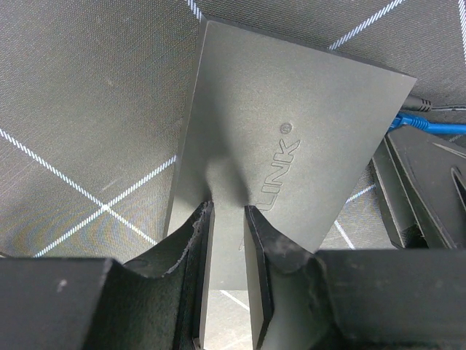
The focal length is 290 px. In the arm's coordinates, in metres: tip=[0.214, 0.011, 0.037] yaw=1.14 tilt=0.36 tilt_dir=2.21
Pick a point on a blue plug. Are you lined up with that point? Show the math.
Blue plug: at (402, 119)
Where the gripper would land: (225, 205)
Error right in the image ~ 0.101 m
Error up in the image ~ 0.039 m
Image right, in the arm's axes = (cos(yaw), sin(yaw)) = (cos(1.14), sin(1.14)) = (0.418, 0.909)
Image up, in the arm's axes = (-sin(yaw), cos(yaw)) = (-0.909, 0.418)
Move = error right * image right + error up * image up = 0.101 * (0.418, 0.909) + 0.039 * (-0.909, 0.418) = (0.007, 0.108) m
Target = tip + move = (0.214, 0.011) + (0.007, 0.108) = (0.221, 0.119) m
Distance to move = sqrt(0.007**2 + 0.108**2) = 0.108 m
Lined up (within 0.02 m)? 0.108 >= 0.02, so no
